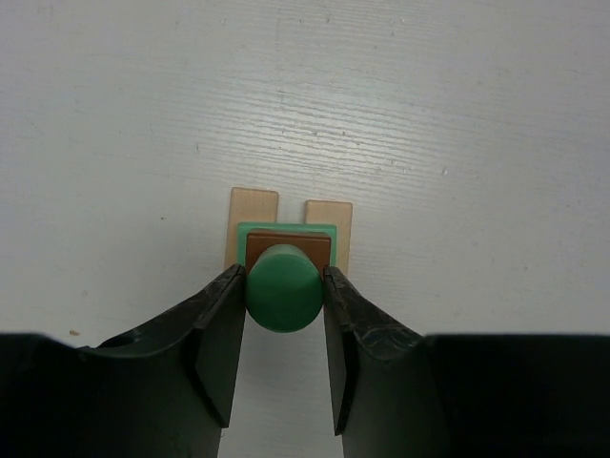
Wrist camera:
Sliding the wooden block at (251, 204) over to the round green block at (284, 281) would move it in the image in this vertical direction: down.
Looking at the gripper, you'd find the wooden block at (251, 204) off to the left in this shot.
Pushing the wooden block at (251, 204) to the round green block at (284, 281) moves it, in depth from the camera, closer
